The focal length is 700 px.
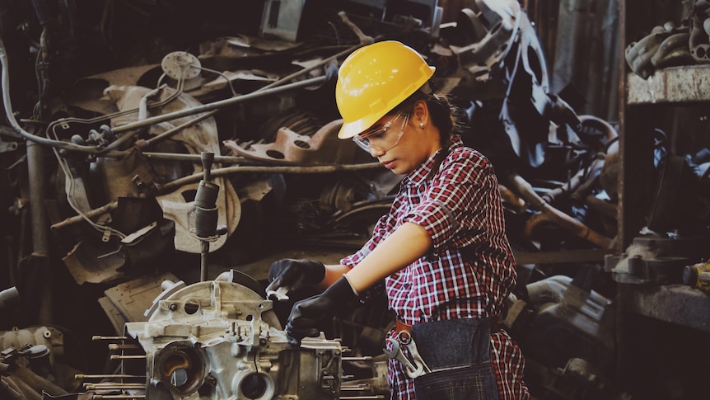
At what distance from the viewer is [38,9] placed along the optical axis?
13.8 feet

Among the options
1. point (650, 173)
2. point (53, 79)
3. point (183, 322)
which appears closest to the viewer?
point (183, 322)

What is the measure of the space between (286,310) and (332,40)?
82.3 inches

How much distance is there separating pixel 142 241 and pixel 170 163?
0.52m

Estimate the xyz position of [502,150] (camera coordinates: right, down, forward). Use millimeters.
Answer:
(1081, -363, 5160)

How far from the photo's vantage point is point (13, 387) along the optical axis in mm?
2711

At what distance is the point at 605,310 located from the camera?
4.03 meters

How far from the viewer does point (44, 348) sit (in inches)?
128

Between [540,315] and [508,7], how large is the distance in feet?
8.06

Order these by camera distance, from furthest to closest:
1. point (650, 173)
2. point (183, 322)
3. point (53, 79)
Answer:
point (53, 79) → point (650, 173) → point (183, 322)

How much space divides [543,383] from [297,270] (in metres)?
2.34

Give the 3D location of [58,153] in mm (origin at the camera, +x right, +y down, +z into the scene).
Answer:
(-1655, -257, 3910)

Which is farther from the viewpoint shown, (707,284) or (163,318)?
(707,284)

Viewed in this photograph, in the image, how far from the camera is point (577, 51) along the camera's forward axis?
7.52 m

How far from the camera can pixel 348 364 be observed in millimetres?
3746

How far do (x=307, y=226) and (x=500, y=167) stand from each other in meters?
1.68

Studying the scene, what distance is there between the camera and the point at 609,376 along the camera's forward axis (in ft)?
12.9

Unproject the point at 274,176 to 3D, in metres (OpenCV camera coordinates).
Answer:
(-0.48, -0.14, 4.20)

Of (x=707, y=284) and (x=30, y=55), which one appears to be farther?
(x=30, y=55)

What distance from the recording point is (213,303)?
7.07ft

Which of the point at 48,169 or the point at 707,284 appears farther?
the point at 48,169

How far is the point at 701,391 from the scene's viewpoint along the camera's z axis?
3.89 metres

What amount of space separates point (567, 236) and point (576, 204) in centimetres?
27
